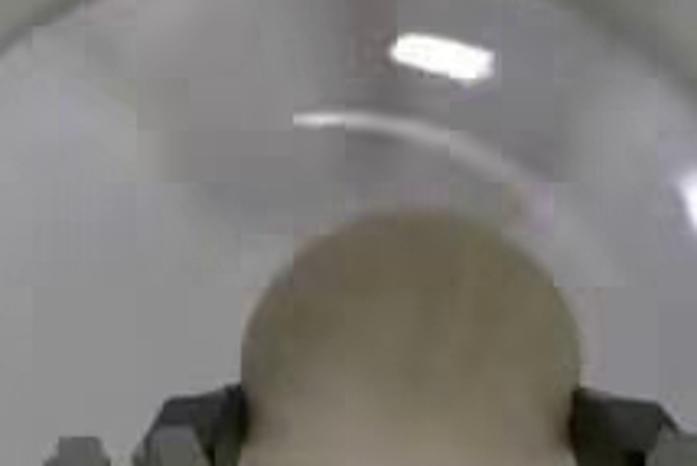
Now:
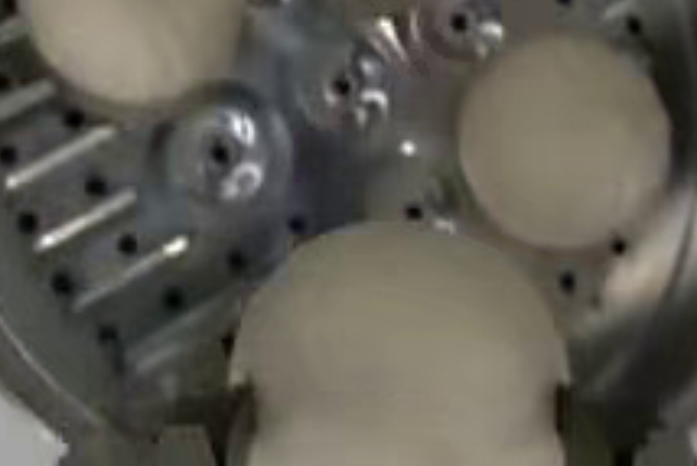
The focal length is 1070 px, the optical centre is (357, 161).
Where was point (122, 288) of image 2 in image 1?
out of view
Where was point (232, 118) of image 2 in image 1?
out of view
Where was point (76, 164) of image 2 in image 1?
out of view
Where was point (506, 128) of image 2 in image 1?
out of view
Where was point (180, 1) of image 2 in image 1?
out of view
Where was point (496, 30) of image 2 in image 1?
out of view
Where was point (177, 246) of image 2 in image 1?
out of view
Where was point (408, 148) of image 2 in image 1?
out of view
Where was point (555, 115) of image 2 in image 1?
out of view
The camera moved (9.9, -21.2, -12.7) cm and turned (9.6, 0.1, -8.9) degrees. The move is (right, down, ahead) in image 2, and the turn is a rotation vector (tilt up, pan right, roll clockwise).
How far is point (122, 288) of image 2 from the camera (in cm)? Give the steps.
Match in image 1: out of view, so can't triangulate
Estimated depth ≈ 35.5 cm
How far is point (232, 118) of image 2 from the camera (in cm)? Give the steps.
Match in image 1: out of view, so can't triangulate
Estimated depth ≈ 37.0 cm
